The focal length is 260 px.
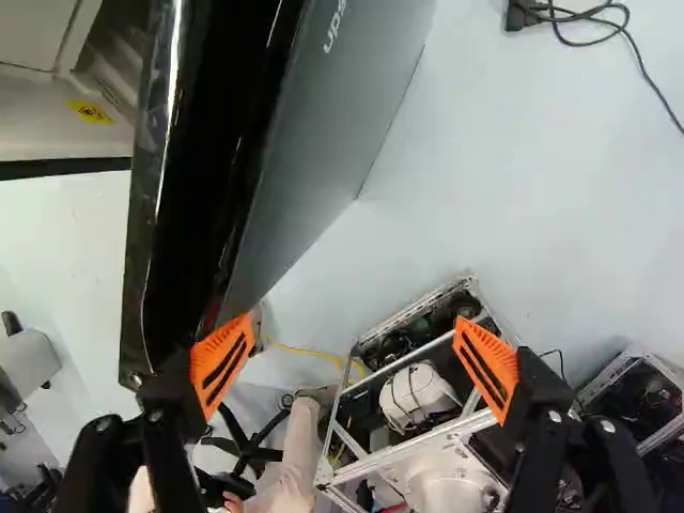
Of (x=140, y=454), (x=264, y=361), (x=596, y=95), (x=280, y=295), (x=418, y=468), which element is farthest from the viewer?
(x=264, y=361)

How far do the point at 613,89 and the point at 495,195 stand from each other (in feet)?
1.309

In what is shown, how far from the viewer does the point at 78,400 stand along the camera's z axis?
1610 mm

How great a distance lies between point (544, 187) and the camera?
788 millimetres

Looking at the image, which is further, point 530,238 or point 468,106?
point 530,238

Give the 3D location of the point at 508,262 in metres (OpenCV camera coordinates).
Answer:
(0.543, -0.019, 0.885)

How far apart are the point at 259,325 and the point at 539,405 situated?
3.576ft

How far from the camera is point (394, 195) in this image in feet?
2.797

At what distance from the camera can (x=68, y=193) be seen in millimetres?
1006

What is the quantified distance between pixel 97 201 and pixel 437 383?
4.564 feet

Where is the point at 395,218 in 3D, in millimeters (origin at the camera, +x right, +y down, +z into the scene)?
(152, -169, 880)

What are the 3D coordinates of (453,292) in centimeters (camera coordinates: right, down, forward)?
(34.3, 8.3, 86.1)

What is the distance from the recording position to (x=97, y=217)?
102.9cm

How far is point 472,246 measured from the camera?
88.2 cm

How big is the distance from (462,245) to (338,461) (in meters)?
0.738

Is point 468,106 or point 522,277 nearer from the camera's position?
point 468,106

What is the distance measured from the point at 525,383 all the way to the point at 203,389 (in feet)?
0.492

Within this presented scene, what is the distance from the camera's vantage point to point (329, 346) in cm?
112.9

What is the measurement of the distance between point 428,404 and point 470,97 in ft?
2.731

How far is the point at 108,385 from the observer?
1.481 m

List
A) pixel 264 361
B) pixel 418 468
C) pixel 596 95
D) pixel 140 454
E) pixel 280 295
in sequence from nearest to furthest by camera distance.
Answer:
pixel 140 454 < pixel 418 468 < pixel 596 95 < pixel 280 295 < pixel 264 361

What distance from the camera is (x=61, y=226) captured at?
1.071 metres

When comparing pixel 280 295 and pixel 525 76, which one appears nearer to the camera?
pixel 525 76
